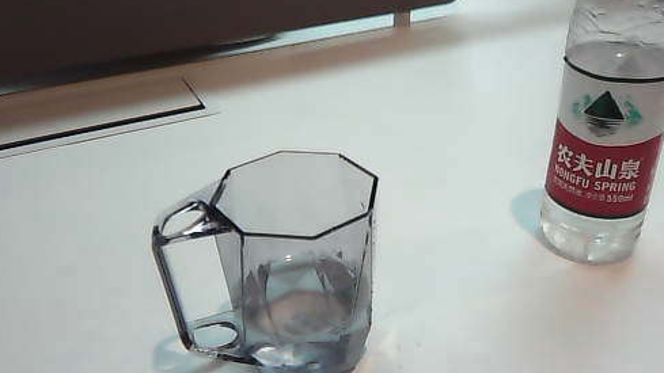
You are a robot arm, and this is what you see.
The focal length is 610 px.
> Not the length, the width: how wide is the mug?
~0.100 m
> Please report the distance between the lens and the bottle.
~0.334 m
